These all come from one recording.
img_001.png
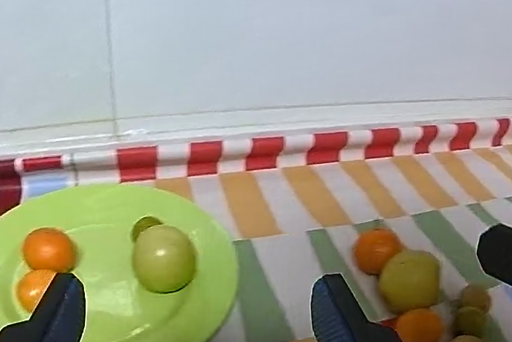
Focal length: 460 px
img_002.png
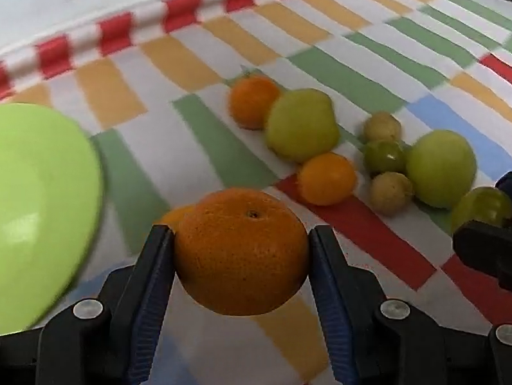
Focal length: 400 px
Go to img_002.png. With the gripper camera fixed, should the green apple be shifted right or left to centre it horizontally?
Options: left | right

left

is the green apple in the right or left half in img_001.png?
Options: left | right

left

